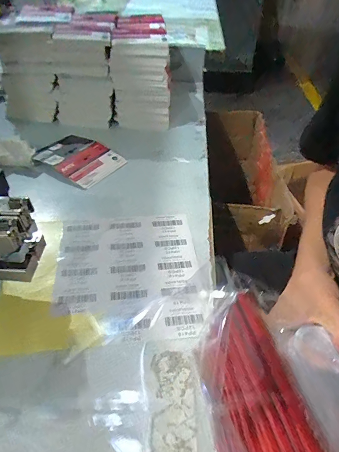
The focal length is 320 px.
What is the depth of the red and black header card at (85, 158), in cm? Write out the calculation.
Edge pixels: (33, 156), (126, 163)
Real span ~ 16.6 cm
Apparent span = sqrt((126 - 33)**2 + (163 - 156)**2) = 93 px
Depth = focal length * real span / apparent span = 320 * 16.6 / 93 = 57.1 cm
